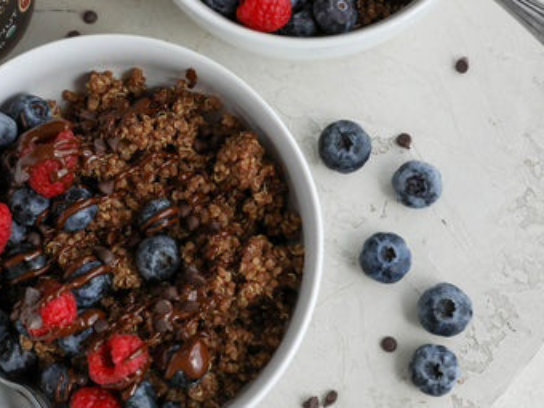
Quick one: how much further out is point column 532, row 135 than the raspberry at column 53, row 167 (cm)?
The gap is 6 cm.
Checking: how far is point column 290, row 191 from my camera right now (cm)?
35 cm, roughly.
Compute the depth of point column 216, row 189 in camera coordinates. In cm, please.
34 cm.
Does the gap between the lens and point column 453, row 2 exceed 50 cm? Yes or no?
No
